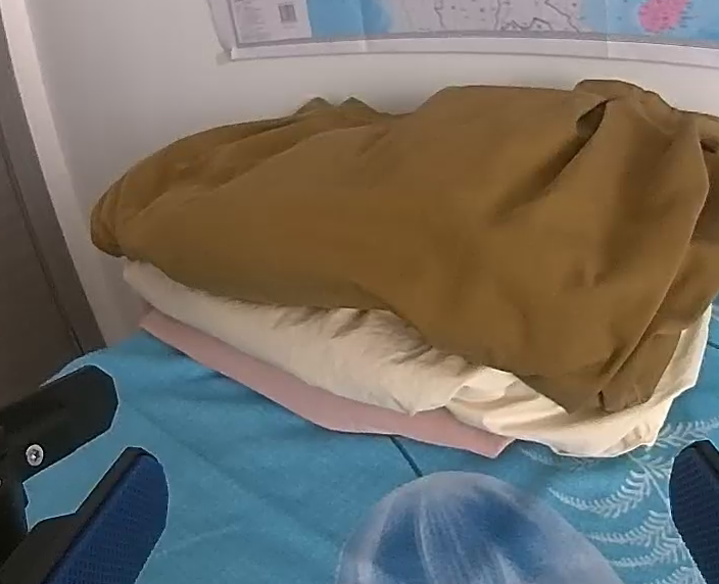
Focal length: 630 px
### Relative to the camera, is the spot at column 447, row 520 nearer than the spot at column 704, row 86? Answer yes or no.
yes

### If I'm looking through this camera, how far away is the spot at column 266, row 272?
0.304 meters

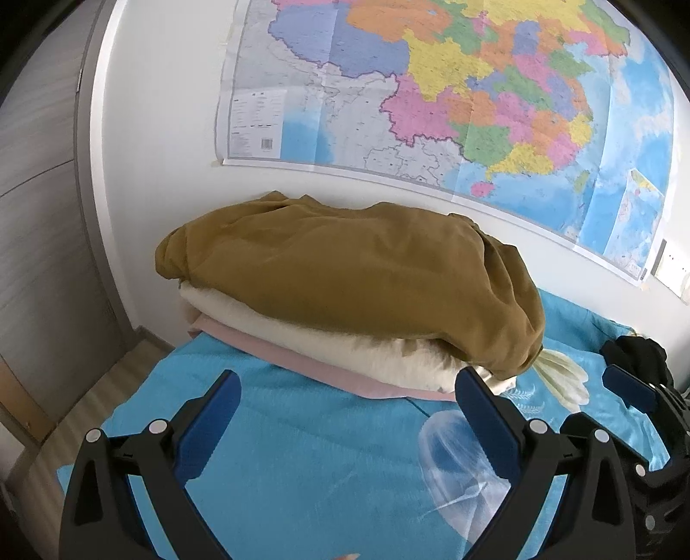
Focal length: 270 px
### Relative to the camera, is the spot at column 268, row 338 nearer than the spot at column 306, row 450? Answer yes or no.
no

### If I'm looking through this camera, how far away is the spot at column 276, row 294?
0.217 meters

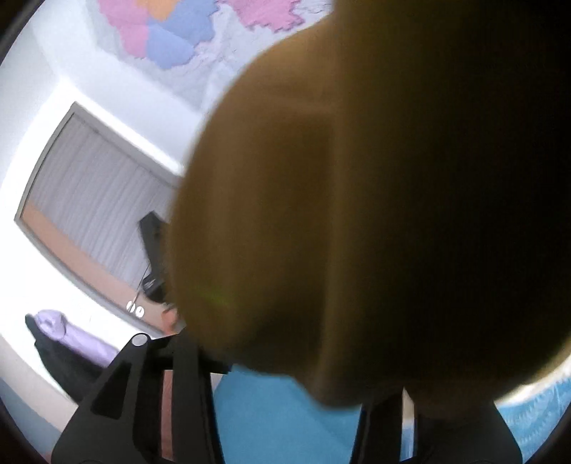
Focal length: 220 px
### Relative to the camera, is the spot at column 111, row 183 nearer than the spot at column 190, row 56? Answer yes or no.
no

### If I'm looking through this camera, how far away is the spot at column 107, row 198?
0.920 meters

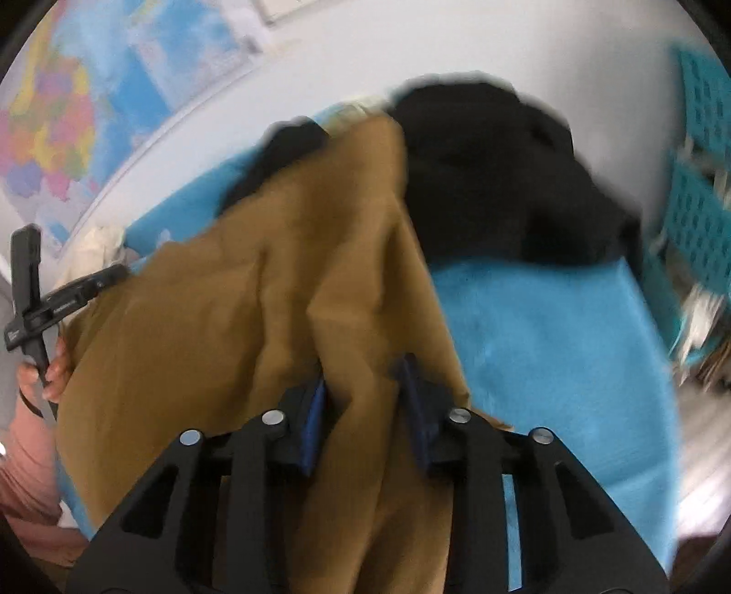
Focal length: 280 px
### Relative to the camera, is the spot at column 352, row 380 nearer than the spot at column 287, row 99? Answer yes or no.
yes

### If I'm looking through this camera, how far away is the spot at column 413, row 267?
0.114 meters

